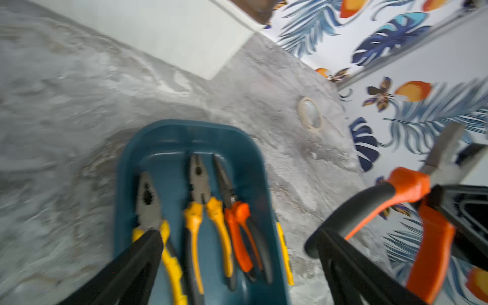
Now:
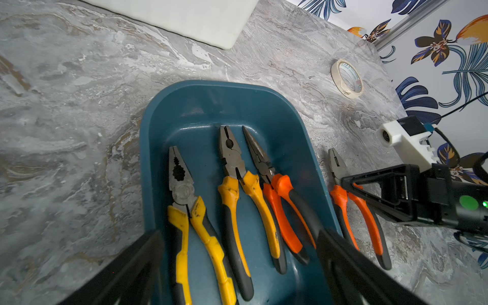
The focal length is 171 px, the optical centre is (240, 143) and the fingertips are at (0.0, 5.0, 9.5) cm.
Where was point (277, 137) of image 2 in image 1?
[242, 168]
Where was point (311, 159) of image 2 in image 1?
[266, 192]
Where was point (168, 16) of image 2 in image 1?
[155, 46]
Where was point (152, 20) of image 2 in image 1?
[139, 47]
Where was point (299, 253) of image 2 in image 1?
[248, 272]
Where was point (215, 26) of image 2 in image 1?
[200, 60]
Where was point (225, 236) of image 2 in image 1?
[184, 258]
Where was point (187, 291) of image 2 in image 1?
out of view
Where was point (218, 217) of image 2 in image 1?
[180, 240]
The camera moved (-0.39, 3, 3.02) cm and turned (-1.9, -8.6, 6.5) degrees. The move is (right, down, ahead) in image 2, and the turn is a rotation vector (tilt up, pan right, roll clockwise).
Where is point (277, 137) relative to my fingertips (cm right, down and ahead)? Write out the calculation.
Same point in image 1: (242, 168)
Lens distortion: small, but non-square pixels can throw off triangulation
Estimated depth ≈ 21.3 cm
Right of the camera = (x − centre x) × depth / focal length = (277 − 240) × 21.3 / 171 = 4.6 cm
Down from the camera = (y − centre y) × depth / focal length = (137 − 143) × 21.3 / 171 = -0.7 cm
Offset = (right, down, depth) − fingertips = (4.6, -0.7, 21.3) − (0.0, 5.0, 9.5) = (4.6, -5.7, 11.8) cm
Is that point where the fingertips would close? no
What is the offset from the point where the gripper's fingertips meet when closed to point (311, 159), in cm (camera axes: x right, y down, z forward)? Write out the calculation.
Same point in image 1: (266, 192)
Lens distortion: small, but non-square pixels can throw off triangulation
Estimated depth ≈ 18.0 cm
Right of the camera ≈ 7.6 cm
Down from the camera ≈ 1.6 cm
Offset = (right, down, depth) − fingertips = (7.6, 1.6, 18.0) − (0.0, 5.0, 9.5) = (7.6, -3.4, 8.5) cm
Is that point where the fingertips would close? no
